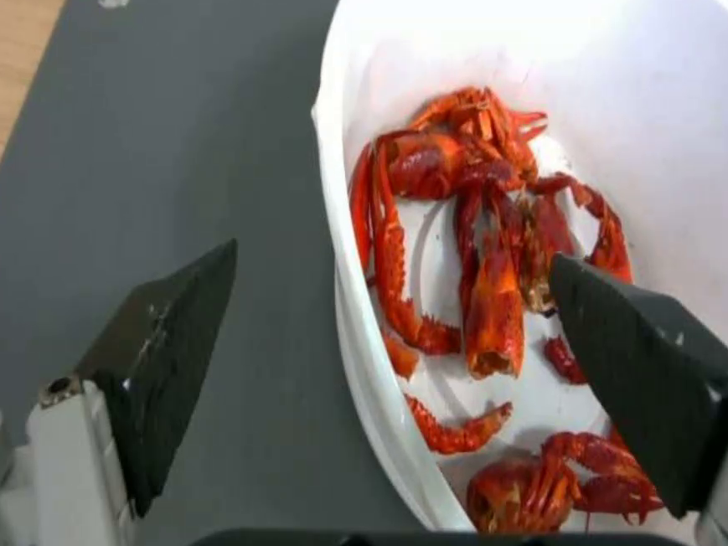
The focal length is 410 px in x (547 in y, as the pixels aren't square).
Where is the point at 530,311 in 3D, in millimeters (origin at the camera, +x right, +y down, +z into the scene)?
(81, 14, 199)

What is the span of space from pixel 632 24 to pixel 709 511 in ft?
0.627

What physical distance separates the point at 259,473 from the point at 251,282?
67 mm

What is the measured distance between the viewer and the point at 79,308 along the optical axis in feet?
0.581

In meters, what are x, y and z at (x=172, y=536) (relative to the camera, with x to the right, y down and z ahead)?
(-0.077, 0.080, 0.163)

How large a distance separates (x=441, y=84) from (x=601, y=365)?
0.475ft

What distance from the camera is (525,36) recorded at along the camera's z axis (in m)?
0.213

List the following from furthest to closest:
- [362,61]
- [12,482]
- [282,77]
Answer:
[282,77] → [362,61] → [12,482]

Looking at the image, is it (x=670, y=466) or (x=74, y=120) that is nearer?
(x=670, y=466)

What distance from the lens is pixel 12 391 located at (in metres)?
0.162

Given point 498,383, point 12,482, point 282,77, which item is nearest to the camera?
point 12,482

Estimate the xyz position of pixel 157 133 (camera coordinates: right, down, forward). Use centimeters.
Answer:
(-10.8, -5.5, 21.0)

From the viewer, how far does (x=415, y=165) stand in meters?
0.189

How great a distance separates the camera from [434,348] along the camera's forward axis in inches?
6.99

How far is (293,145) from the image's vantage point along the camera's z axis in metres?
0.229

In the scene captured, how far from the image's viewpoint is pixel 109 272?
7.27 inches

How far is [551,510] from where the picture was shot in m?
0.154

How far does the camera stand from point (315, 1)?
265 mm

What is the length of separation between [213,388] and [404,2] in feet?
0.497

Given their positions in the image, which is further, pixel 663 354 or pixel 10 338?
pixel 10 338

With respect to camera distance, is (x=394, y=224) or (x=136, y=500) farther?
(x=394, y=224)

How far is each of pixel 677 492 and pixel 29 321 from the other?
0.738 feet

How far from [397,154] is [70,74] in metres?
0.173
